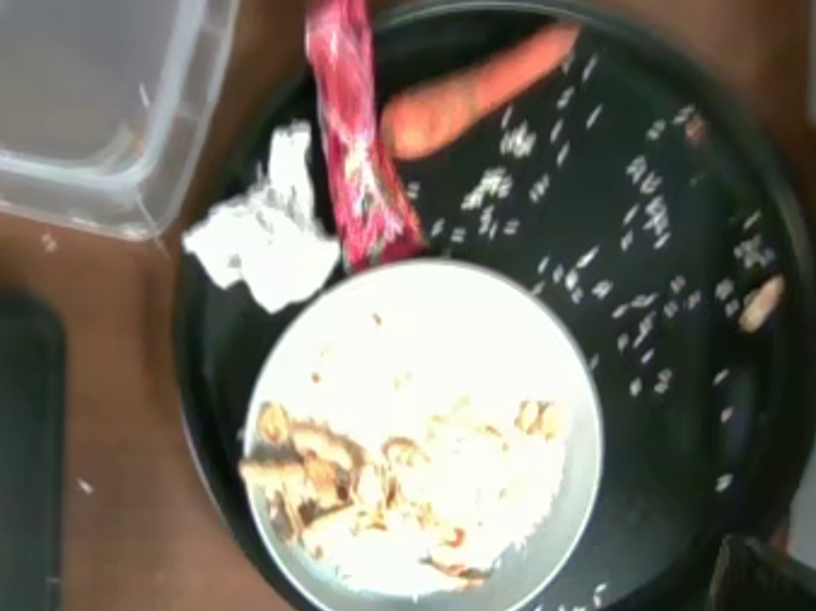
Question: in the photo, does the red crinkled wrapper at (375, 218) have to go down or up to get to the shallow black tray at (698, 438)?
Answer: down

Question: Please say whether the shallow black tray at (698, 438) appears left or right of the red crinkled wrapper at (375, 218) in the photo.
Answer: right

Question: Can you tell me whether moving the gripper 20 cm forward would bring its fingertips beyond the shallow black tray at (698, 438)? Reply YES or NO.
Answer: NO

